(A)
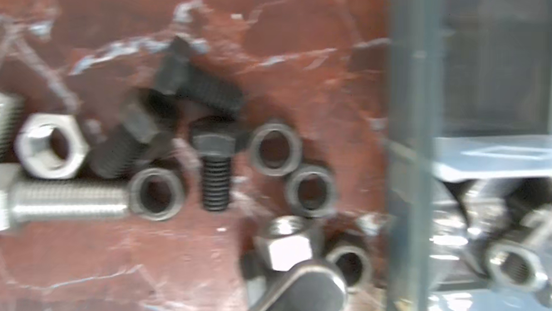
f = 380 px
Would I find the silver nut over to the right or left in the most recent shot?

left

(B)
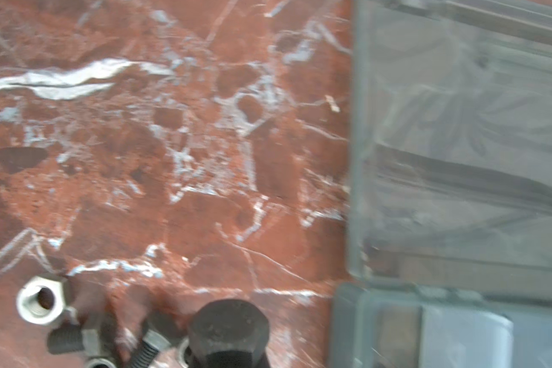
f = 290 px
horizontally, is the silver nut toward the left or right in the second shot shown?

left

